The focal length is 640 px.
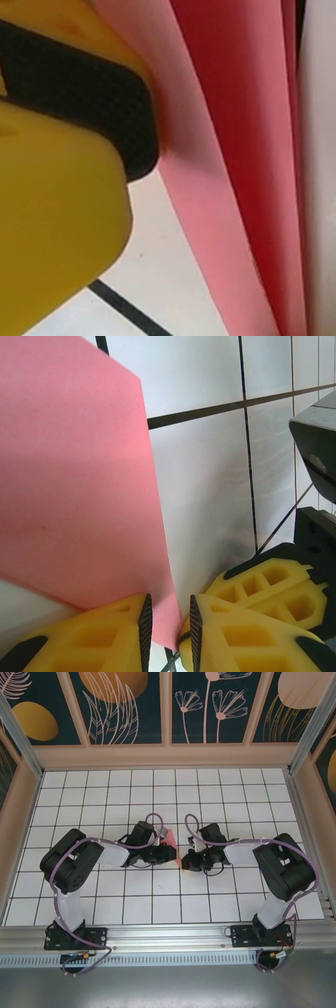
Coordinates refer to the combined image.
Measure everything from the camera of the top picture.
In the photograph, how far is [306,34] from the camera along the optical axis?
0.074 meters

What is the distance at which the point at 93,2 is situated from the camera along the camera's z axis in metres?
0.103

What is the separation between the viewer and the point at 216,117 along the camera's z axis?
8.6cm

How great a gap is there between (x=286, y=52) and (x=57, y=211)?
0.032m

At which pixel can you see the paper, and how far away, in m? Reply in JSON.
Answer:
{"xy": [215, 21], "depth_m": 0.083}

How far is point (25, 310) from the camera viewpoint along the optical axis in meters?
0.071

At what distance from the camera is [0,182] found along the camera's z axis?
6.4 centimetres

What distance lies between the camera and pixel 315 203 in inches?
3.11

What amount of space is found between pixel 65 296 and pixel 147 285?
0.131ft

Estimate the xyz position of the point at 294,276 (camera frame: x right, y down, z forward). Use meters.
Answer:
(0.017, 0.014, 0.083)

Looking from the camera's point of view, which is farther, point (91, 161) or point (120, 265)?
point (120, 265)

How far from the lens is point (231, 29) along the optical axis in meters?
0.081

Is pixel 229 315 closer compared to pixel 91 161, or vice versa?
pixel 91 161

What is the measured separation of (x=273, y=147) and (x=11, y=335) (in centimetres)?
3.7

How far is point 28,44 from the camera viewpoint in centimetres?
8.5

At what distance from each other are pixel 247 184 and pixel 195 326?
1.22 inches

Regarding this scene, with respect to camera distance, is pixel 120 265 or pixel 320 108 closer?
pixel 320 108

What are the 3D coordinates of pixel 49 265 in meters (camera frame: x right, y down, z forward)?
(-0.013, 0.010, 0.071)
